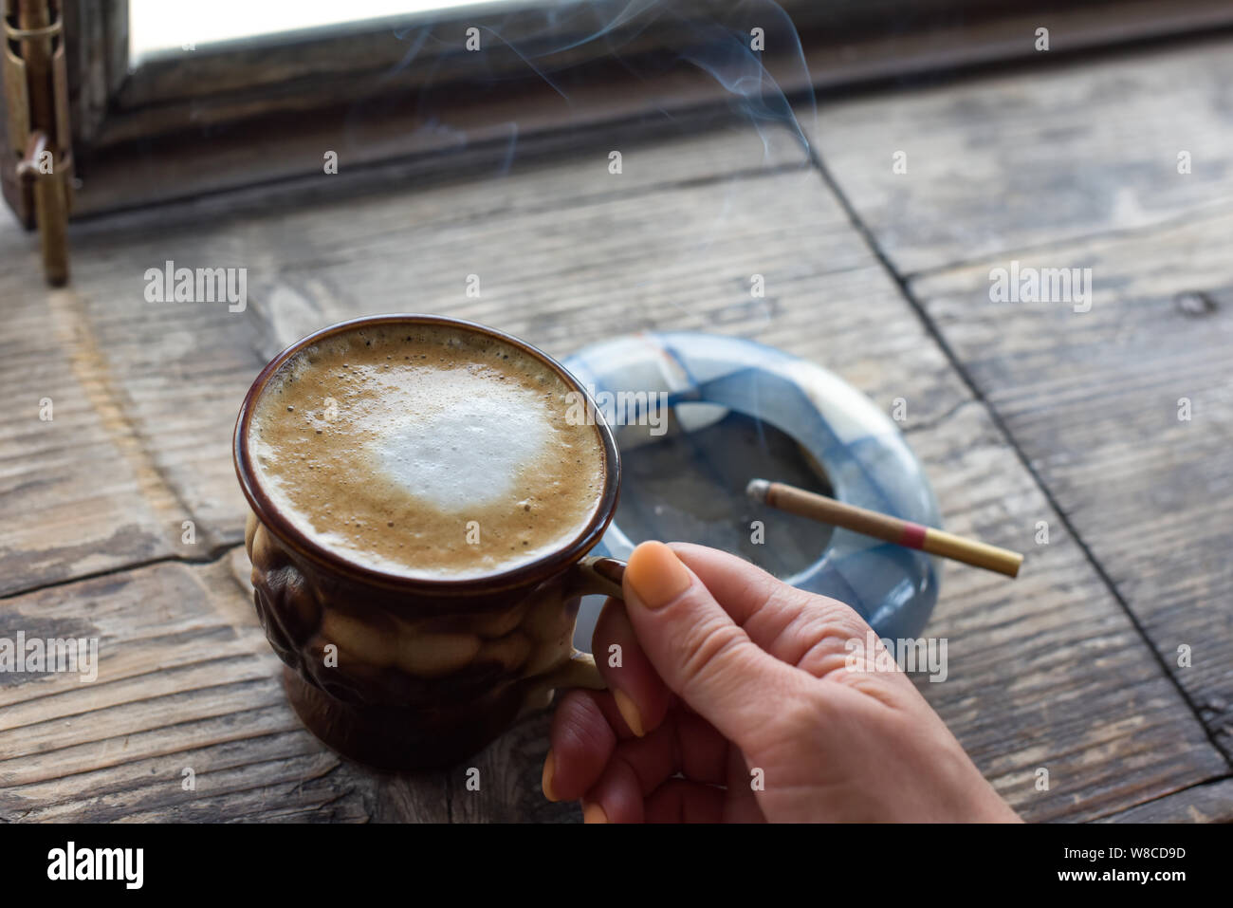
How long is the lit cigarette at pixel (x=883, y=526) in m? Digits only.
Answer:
0.073
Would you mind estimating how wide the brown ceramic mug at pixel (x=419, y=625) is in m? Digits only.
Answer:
0.082
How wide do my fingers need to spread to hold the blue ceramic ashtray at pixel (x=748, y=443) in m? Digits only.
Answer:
0.118
